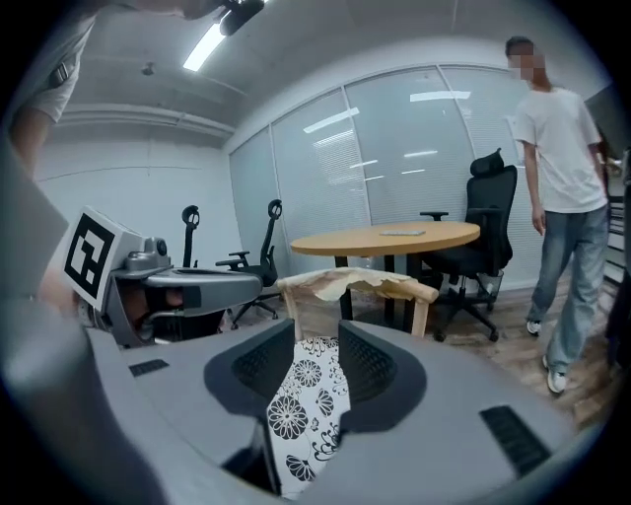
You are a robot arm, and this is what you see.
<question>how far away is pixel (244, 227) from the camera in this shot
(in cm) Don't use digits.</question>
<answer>two hundred forty centimetres</answer>
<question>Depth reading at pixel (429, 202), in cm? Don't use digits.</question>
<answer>one hundred nine centimetres</answer>
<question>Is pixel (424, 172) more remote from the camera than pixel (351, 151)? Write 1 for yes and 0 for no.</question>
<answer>0</answer>
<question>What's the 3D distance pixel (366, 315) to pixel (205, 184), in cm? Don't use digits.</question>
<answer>two hundred ninety-seven centimetres</answer>
